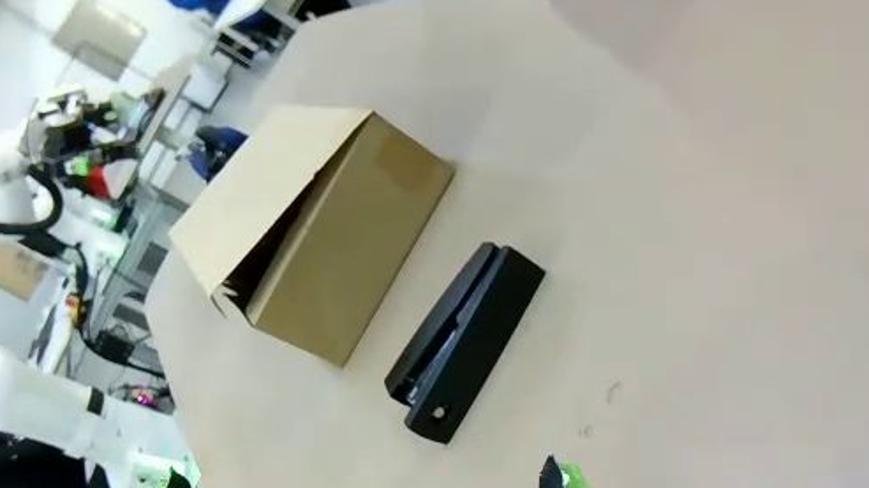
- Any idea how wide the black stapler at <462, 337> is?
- 5.1 cm.
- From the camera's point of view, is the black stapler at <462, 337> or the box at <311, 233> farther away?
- The box.
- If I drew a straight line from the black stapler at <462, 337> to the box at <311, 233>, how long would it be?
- 15.7 cm.
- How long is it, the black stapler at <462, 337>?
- 11.9 cm.
